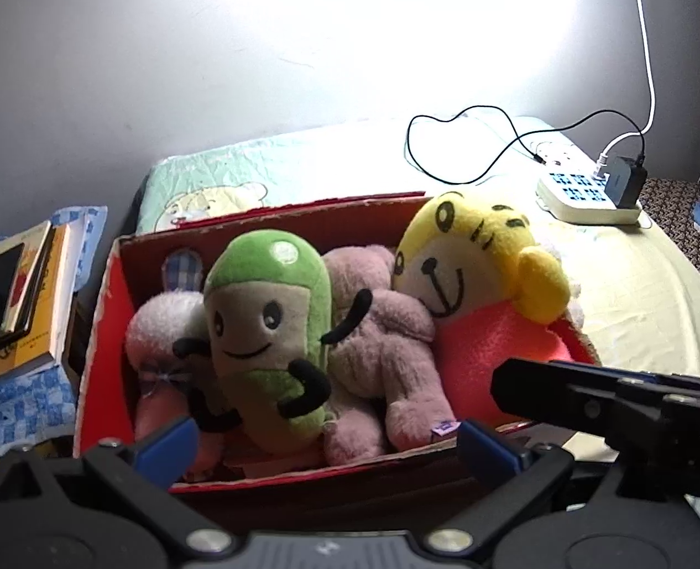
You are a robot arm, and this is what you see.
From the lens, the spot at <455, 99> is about 700 mm away.
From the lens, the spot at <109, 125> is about 542 mm away.
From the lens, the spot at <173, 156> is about 621 mm away.
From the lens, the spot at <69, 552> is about 43 mm away.
